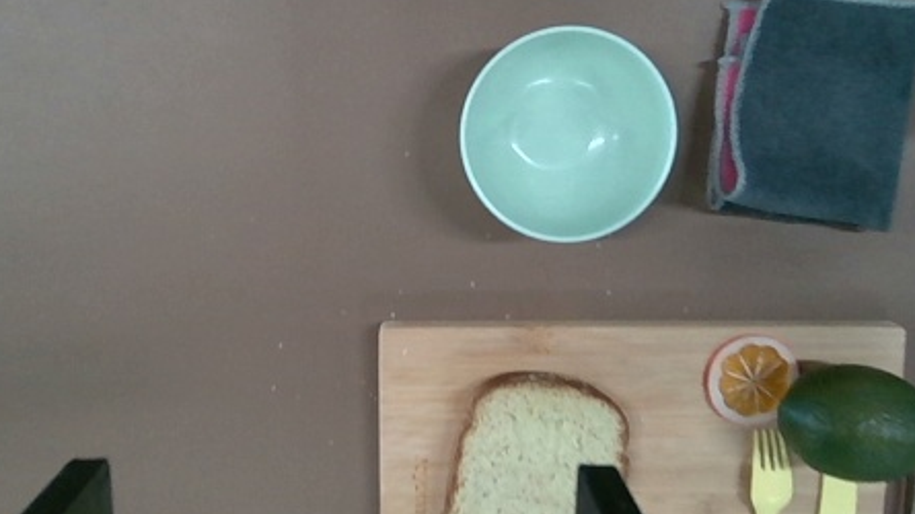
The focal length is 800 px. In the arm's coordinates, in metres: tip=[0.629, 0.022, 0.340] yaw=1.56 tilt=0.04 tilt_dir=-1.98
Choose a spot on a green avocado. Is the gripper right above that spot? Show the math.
Green avocado: at (858, 420)
Spot straight below the gripper: (400, 233)
Gap right in the image ~ 0.256 m
Gap up in the image ~ -0.098 m
Image right, in the arm's axes = (cos(yaw), sin(yaw)) = (cos(1.56), sin(1.56)) = (0.011, 1.000)
Image up, in the arm's axes = (-sin(yaw), cos(yaw)) = (-1.000, 0.011)
Move = gap right * image right + gap up * image up = 0.256 * (0.011, 1.000) + (-0.098) * (-1.000, 0.011) = (0.101, 0.255) m
Target = tip + move = (0.629, 0.022) + (0.101, 0.255) = (0.730, 0.277) m
Distance to move = sqrt(0.101**2 + 0.255**2) = 0.274 m
Lined up (within 0.02 m)? 0.274 >= 0.02, so no
